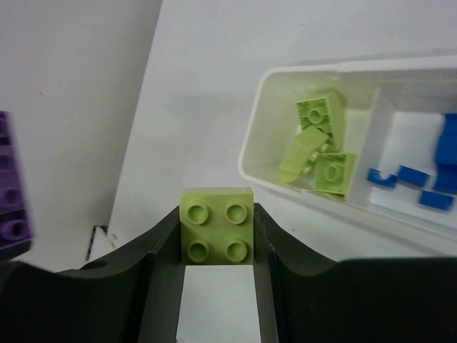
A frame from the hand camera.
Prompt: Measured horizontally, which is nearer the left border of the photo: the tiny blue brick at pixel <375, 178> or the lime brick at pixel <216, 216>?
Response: The lime brick.

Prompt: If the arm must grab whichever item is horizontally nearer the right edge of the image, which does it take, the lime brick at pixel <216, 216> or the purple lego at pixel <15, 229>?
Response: The lime brick.

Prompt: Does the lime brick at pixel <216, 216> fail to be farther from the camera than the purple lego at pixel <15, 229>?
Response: Yes.

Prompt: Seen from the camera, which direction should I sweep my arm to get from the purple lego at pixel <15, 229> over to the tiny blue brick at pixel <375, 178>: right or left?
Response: Right.

